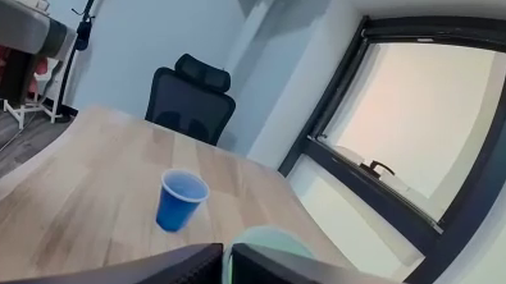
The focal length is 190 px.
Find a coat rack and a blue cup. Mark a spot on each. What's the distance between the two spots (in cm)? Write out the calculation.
Coat rack: at (82, 32), depth ≈ 131.0 cm
Blue cup: at (185, 189), depth ≈ 29.0 cm
Offset across the image ≈ 163.7 cm
Depth offset = 131.0 - 29.0 = 102.0 cm
Distance = √(offset across the image² + depth offset²) = √(163.7² + 102.0²) = 192.9 cm
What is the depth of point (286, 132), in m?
1.12
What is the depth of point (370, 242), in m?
0.63
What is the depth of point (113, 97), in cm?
177.1
